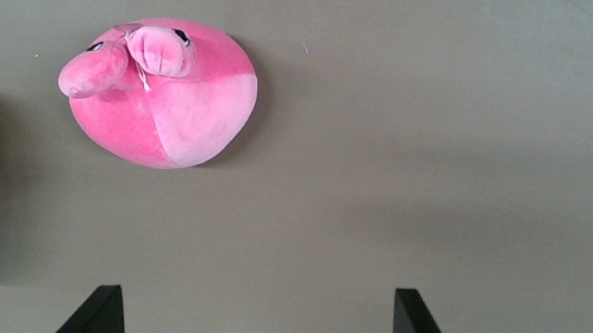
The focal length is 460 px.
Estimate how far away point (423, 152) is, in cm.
56.5
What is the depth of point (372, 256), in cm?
59.1
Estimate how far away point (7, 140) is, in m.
0.563
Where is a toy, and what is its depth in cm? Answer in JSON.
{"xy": [161, 89], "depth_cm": 40.8}
